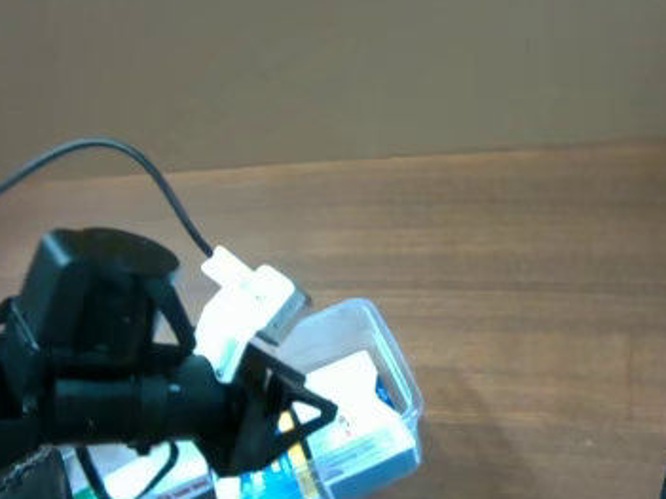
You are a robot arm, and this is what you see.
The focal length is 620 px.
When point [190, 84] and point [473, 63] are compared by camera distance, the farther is point [190, 84].
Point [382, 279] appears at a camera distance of 67.7 cm.
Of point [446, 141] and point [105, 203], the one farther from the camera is point [105, 203].
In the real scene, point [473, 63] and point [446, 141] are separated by 11.8 cm, point to point.
